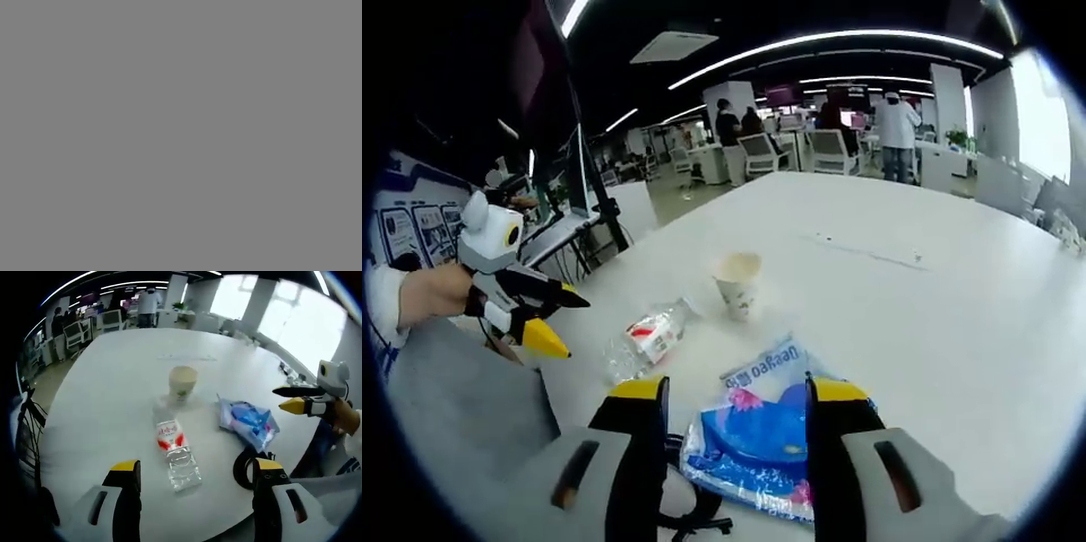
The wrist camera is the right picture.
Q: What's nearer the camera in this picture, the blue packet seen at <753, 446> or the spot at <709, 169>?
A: blue packet seen at <753, 446>
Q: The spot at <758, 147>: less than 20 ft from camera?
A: yep
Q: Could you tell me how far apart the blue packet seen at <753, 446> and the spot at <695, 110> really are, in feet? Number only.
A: 21.4
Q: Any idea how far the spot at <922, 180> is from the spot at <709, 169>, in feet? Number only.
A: 12.0
